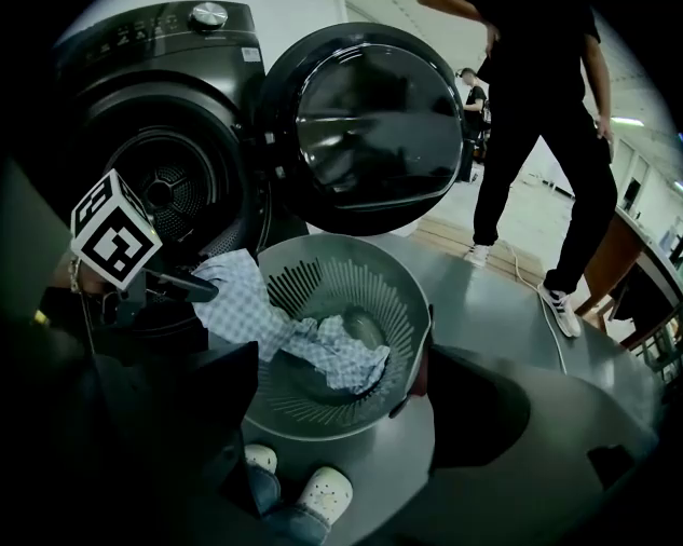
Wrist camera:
The range from the camera to point column 326, row 155 is 23.4 centimeters.
In camera coordinates, point column 401, row 338 has a depth of 28.8 centimeters.
The estimated depth of point column 440, row 181 from the camera is 28.9 centimeters.
